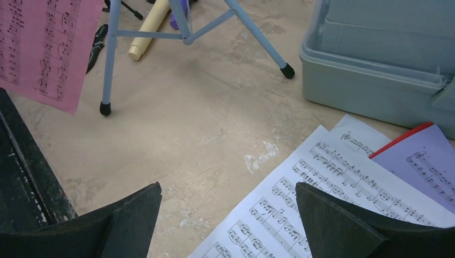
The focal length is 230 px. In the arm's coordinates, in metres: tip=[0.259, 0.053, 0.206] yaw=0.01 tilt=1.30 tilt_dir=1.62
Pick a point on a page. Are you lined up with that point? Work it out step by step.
Page: pixel (259, 231)
Where the gripper would land, going straight down: (250, 235)
Gap right in the image ≈ 0.012 m
Gap up in the image ≈ 0.005 m
Image right, in the arm's axes = (cos(yaw), sin(yaw)) = (cos(0.01), sin(0.01)) = (1.000, 0.010)
Image up, in the arm's axes = (-sin(yaw), cos(yaw)) = (-0.010, 1.000)
Move = gap right · image right + gap up · image up = 0.012 · (1.000, 0.010) + 0.005 · (-0.010, 1.000) = (0.012, 0.005) m
Target = tip + move = (0.259, 0.053) + (0.012, 0.005) = (0.271, 0.058) m
Distance to move = √(0.012² + 0.005²) = 0.013 m
Lined up (within 0.02 m)? 0.013 < 0.02, so yes
